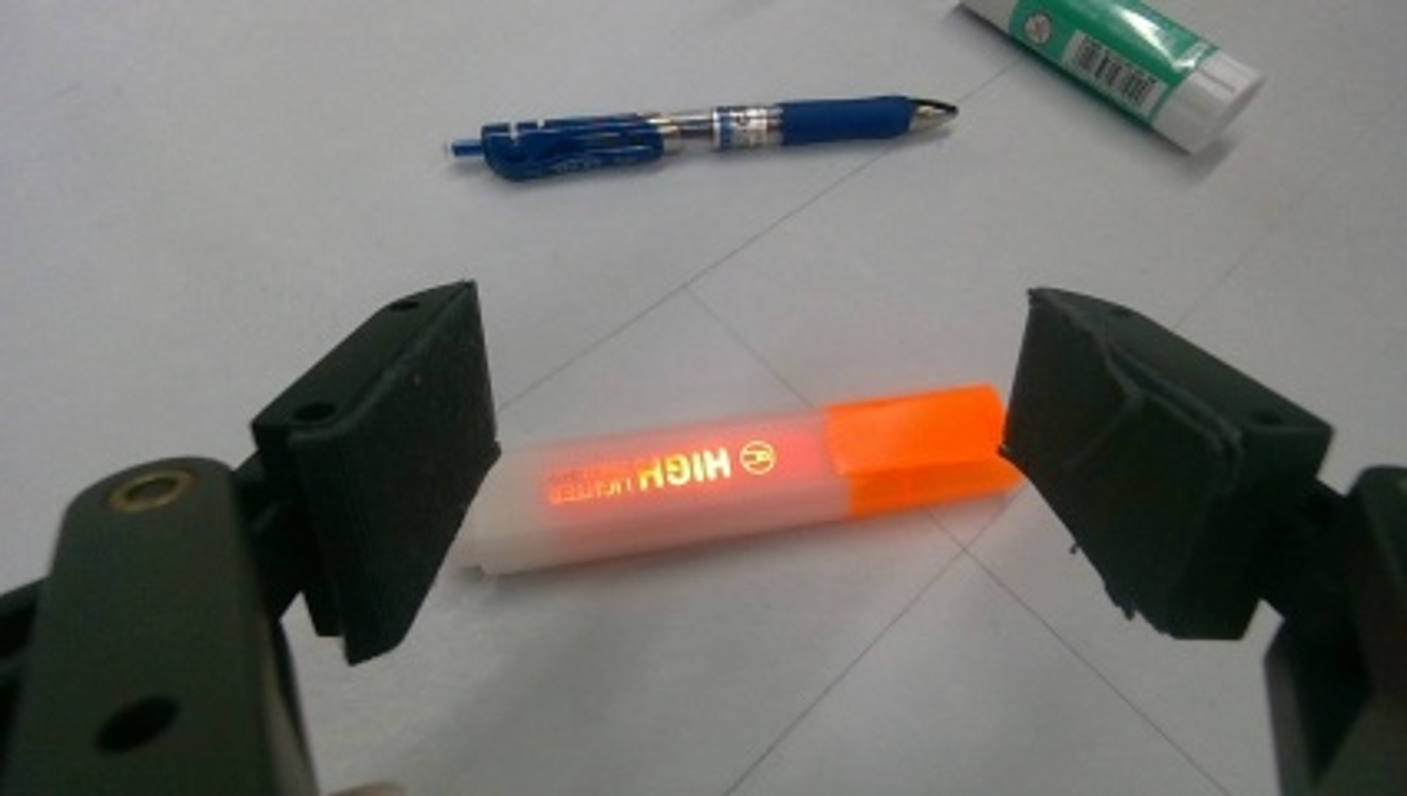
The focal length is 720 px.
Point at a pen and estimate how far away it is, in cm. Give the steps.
Pixel: (549, 147)
Endpoints: (453, 156), (952, 116)
Span in pixels = √((952 - 453)² + (156 - 116)²) = 501 px
True span ≈ 14.8 cm
Depth = focal length · true span / span in pixels = 720 · 14.8 / 501 = 21.3 cm
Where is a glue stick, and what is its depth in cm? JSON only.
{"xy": [1169, 77], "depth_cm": 20.4}
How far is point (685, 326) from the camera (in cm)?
18.1
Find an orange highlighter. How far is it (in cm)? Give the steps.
Pixel: (632, 492)
Endpoints: (725, 421), (742, 532)
Span in pixels = √((742 - 725)² + (532 - 421)²) = 112 px
True span ≈ 2.3 cm
Depth = focal length · true span / span in pixels = 720 · 2.3 / 112 = 14.8 cm
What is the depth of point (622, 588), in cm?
14.8
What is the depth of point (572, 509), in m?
0.143
